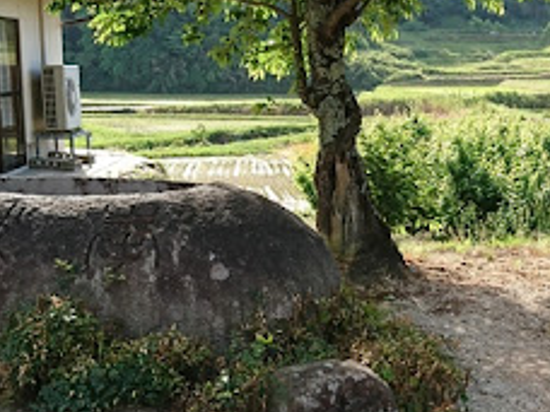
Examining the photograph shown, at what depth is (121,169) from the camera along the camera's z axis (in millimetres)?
15773

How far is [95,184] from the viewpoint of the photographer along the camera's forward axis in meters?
7.62

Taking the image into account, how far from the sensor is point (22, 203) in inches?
234

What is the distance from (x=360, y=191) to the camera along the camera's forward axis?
355 inches

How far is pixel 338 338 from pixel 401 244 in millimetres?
5512

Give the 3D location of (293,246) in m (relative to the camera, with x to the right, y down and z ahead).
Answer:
(0.12, 0.26, 6.09)

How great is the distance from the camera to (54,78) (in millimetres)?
16857

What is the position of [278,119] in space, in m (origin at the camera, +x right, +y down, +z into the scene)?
(0.15, -3.15, 35.38)

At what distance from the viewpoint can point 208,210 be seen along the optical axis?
592 centimetres

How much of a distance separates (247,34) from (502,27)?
5631cm

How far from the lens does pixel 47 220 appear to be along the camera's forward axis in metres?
5.83

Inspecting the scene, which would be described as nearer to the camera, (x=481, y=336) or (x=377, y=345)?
(x=377, y=345)

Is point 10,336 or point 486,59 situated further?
point 486,59

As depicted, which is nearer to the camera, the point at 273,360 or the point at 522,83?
the point at 273,360

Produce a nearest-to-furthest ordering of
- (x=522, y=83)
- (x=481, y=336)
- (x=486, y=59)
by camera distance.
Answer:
(x=481, y=336)
(x=522, y=83)
(x=486, y=59)

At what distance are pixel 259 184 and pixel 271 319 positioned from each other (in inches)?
483

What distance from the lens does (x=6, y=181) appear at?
745cm

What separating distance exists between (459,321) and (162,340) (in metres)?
3.05

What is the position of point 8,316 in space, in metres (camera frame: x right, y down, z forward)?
(-1.56, 0.65, 5.70)

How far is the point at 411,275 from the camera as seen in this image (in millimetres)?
9138

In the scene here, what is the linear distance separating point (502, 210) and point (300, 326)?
7.79 m

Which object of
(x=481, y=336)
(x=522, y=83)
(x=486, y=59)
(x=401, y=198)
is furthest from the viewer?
(x=486, y=59)

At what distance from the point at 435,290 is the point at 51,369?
13.8 ft
